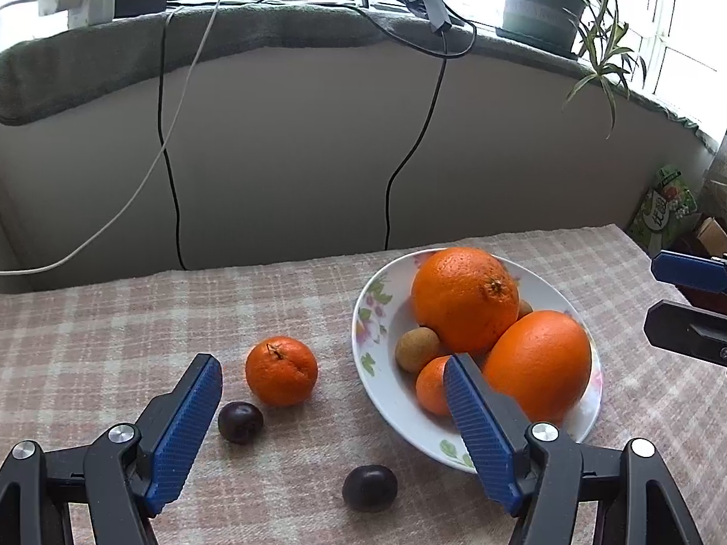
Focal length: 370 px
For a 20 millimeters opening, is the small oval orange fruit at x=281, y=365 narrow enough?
no
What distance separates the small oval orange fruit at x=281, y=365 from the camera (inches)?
The depth is 7.7 inches.
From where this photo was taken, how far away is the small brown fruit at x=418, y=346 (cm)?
Estimated at 21.0 centimeters.
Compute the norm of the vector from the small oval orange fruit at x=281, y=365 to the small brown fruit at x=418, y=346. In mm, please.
80 millimeters or so.
